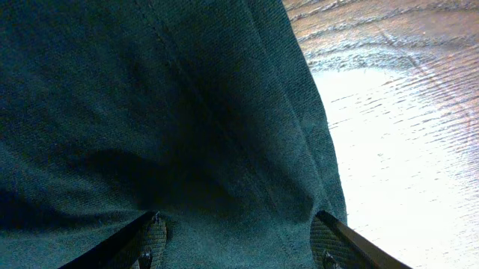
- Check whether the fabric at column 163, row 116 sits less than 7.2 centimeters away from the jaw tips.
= Yes.
